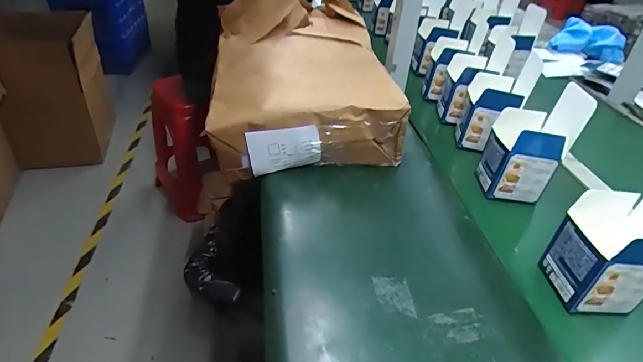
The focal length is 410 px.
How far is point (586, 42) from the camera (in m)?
1.153
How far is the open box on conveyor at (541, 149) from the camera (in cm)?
64.9
